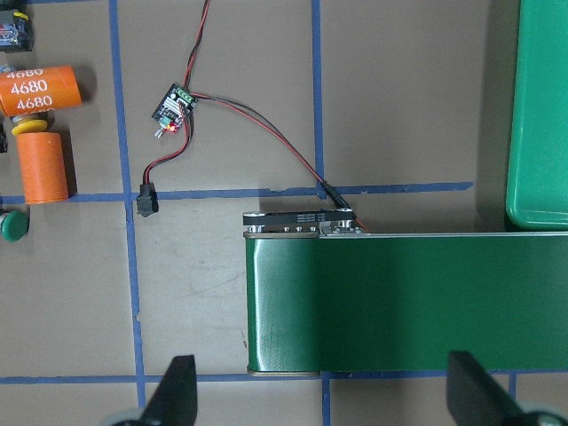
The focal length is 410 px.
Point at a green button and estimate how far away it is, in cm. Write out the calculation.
Pixel: (14, 225)
Opposite edges: (14, 211), (14, 240)
Size in pixels = 240 - 211 = 29 px
Physical size: about 3.6 cm
Distance = focal length * physical size / size in pixels = 410 * 3.6 / 29 = 50.9 cm
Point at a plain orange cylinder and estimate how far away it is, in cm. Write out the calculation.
Pixel: (42, 166)
Opposite edges: (37, 133), (47, 202)
Size in pixels = sqrt((47 - 37)^2 + (202 - 133)^2) = 70 px
Physical size: about 8.0 cm
Distance = focal length * physical size / size in pixels = 410 * 8.0 / 70 = 46.9 cm
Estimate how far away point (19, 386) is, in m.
0.538
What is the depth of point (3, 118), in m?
0.508
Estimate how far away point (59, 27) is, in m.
0.490
